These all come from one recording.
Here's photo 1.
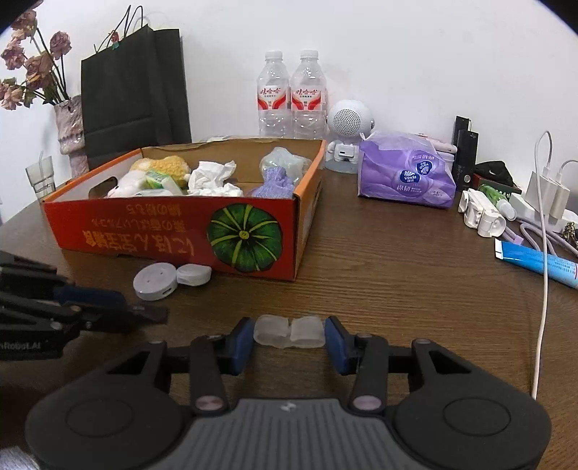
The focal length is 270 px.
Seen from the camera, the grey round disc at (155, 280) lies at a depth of 0.20 metres.
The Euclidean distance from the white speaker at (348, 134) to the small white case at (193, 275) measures 0.36 metres.
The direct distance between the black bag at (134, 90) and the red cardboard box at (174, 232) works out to 0.41 metres.
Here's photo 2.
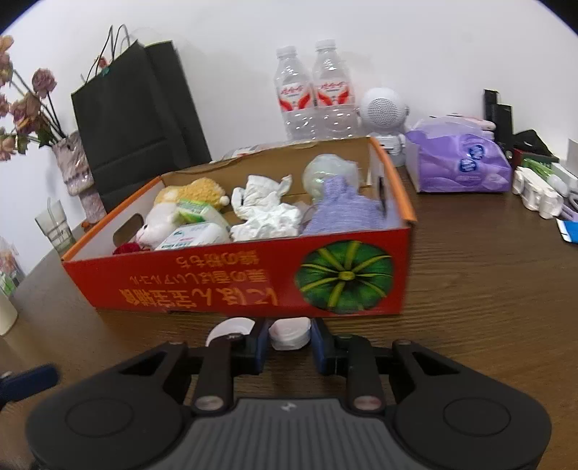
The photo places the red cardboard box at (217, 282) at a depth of 0.18 metres.
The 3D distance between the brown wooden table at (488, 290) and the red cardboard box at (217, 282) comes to 0.20 metres.
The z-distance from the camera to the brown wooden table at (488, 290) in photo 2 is 0.16 metres.
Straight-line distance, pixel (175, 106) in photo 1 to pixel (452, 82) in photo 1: 0.56 metres.
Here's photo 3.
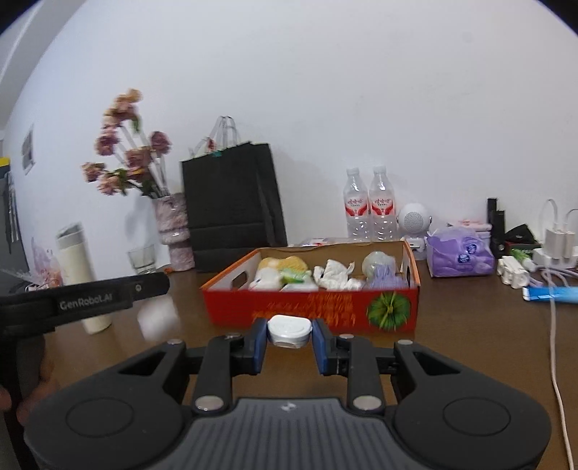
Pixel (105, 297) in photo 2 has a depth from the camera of 0.23 metres.
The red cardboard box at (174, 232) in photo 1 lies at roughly 0.20 metres from the camera.
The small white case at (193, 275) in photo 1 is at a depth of 0.20 metres.
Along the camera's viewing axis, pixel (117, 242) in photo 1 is 0.23 metres out.
